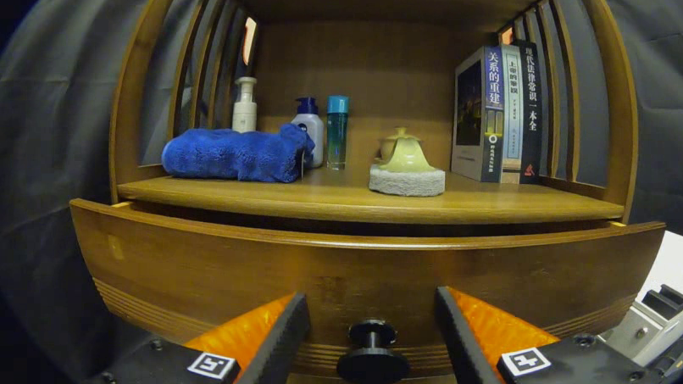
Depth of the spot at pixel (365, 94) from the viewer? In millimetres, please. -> 525 mm
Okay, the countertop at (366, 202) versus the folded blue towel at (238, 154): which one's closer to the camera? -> the countertop
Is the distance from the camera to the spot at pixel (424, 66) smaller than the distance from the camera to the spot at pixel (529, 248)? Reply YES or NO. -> NO
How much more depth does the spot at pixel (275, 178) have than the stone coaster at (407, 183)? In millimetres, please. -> 53 mm
